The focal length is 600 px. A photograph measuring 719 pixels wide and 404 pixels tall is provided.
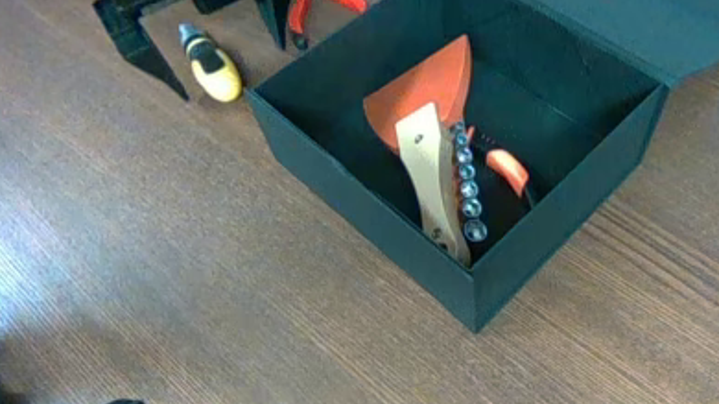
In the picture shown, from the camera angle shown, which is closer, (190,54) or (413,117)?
(413,117)

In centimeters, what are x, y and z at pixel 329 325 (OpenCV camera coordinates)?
(-1.8, 7.9, 38.9)

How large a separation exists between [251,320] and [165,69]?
19.6cm

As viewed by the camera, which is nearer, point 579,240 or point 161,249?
point 579,240

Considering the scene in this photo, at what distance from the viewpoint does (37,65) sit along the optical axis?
1.870ft

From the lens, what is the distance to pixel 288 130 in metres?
0.386

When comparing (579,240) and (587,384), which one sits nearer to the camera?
(587,384)

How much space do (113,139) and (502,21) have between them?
32.0 centimetres

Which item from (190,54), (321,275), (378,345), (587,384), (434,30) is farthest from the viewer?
(190,54)

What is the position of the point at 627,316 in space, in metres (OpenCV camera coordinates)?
(0.169, 0.072, 0.356)

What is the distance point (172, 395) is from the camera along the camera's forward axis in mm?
382

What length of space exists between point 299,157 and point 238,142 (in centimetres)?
9.0

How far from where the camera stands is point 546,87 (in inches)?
17.52

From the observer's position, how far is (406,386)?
359mm

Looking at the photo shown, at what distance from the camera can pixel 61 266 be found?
0.447 m

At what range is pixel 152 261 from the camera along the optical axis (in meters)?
0.438

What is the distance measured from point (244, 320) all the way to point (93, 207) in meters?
0.158

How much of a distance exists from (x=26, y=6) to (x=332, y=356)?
478 mm

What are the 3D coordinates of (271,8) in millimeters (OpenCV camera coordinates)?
(-64, -145, 465)

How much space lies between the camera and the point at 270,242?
43.0cm

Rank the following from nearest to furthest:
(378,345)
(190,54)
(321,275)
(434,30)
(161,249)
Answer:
1. (378,345)
2. (321,275)
3. (161,249)
4. (434,30)
5. (190,54)

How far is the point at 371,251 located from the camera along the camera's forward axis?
1.355 ft

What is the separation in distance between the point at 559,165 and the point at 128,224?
12.48 inches
